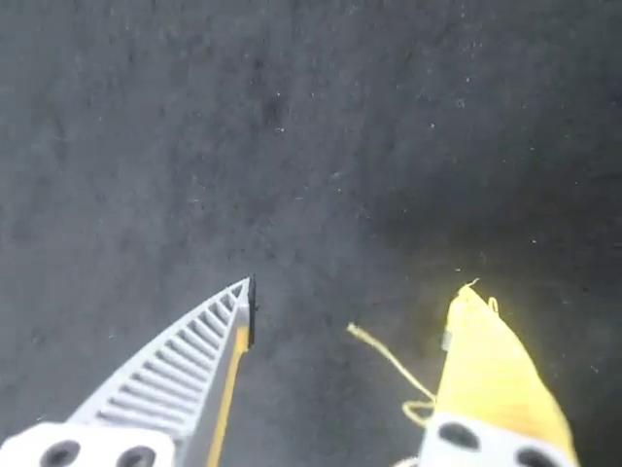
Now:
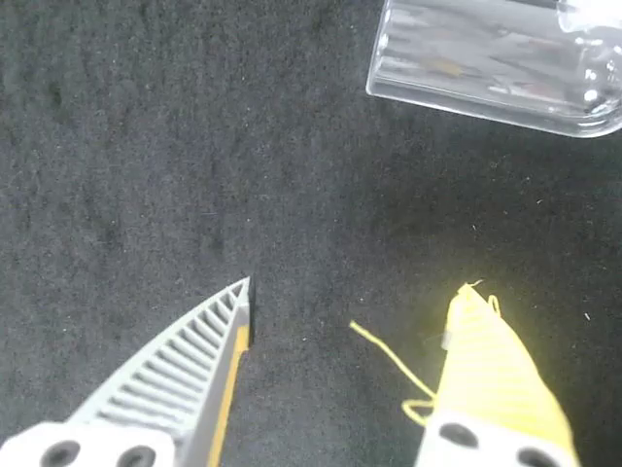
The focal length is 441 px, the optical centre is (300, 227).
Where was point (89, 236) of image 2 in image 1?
[242, 104]
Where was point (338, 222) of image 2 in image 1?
[535, 147]
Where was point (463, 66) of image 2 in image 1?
out of view
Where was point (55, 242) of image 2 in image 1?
[203, 103]
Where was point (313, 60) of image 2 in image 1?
out of view
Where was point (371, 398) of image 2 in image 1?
hidden
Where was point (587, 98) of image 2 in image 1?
out of view
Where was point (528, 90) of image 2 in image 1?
out of view
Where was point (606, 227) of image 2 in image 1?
out of view
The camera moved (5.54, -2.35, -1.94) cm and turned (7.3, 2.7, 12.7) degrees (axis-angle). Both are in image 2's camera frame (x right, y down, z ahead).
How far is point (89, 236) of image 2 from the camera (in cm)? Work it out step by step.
Same point in image 1: (242, 104)
Lens distortion: small
With the camera's turn undone = (242, 104) rotated by (-7.3, -2.7, -12.7) degrees = (203, 179)
Disparity in x = 203 - 89 = 114 px
Pixels from centre = 203 - 300 = -97 px
Depth = (focal length * move right - pixels from centre * move ahead) / disparity = (441 * 5.54 - (-97) * (-1.94)) / 114 = (2443.14 - 188.18) / 114 = 2254.96 / 114 = 19.8 cm
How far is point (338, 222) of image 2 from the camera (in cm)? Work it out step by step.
Same point in image 1: (535, 147)
Lens distortion: small
With the camera's turn undone = (535, 147) rotated by (-7.3, -2.7, -12.7) degrees = (488, 160)
Disparity in x = 488 - 338 = 150 px
Pixels from centre = 488 - 300 = 188 px
Depth = (focal length * move right - pixels from centre * move ahead) / disparity = (441 * 5.54 - 188 * (-1.94)) / 150 = (2443.14 - (-364.72)) / 150 = 2807.86 / 150 = 18.7 cm
